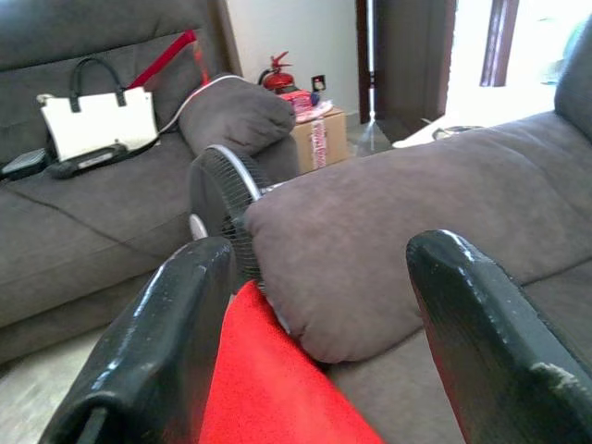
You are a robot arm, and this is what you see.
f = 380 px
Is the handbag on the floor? No, the handbag is resting on a sofa.
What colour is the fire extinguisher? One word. Red
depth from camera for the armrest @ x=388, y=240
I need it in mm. 451 mm
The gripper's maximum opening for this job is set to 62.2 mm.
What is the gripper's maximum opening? The gripper's maximum opening is 62.2 mm.
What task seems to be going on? The gripper seems to be handling a red cloth near the sofas.
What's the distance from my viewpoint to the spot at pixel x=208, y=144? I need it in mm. 892 mm
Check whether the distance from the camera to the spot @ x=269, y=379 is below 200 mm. No
